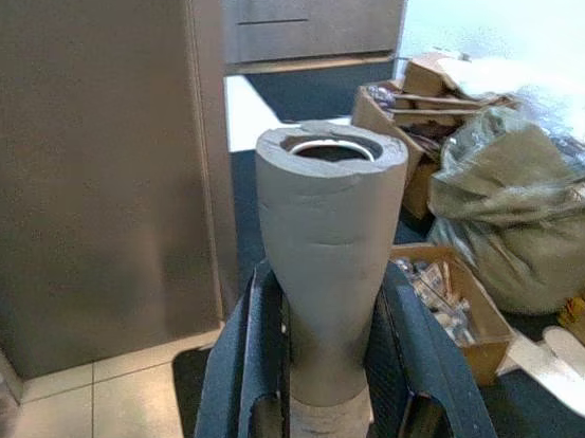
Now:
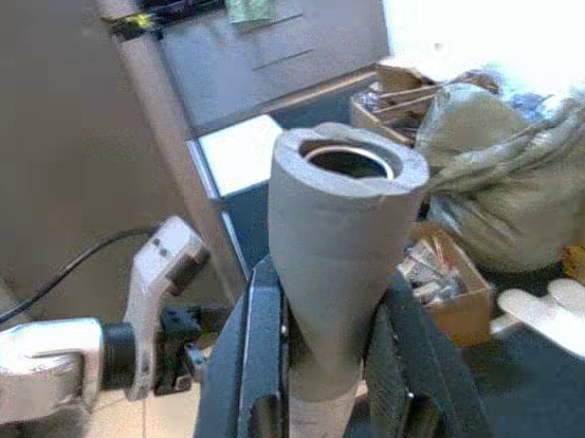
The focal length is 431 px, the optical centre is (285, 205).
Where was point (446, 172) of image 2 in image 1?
[489, 204]
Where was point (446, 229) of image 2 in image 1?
[461, 257]
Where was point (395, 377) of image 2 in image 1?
on the gripper
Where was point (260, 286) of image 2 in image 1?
on the gripper
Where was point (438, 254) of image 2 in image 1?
[446, 281]
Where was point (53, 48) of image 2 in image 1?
out of view
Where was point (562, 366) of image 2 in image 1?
[560, 421]
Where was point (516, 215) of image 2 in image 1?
[542, 260]
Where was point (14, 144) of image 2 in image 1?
[6, 59]
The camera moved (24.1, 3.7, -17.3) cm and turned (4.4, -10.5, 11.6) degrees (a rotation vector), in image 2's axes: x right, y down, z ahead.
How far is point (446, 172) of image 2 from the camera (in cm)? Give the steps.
In image 1: (489, 204)
Lens distortion: small
Without the rotation = (489, 204) rotated by (-4.4, 10.5, -11.6) degrees = (594, 184)
Shift in x = 594 - 446 = 148 px
Pixels from centre = 594 - 285 = 309 px
Depth = (focal length * move right - pixels from centre * move ahead) / shift = (431 * 24.1 - 309 * (-17.3)) / 148 = (10387.1 - (-5345.7)) / 148 = 15732.8 / 148 = 106.3 cm
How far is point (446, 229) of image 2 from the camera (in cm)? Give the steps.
In image 1: (461, 257)
Lens distortion: small
Without the rotation = (461, 257) rotated by (-4.4, 10.5, -11.6) degrees = (575, 249)
Shift in x = 575 - 446 = 129 px
Pixels from centre = 575 - 285 = 290 px
Depth = (focal length * move right - pixels from centre * move ahead) / shift = (431 * 24.1 - 290 * (-17.3)) / 129 = (10387.1 - (-5017)) / 129 = 15404.1 / 129 = 119.4 cm
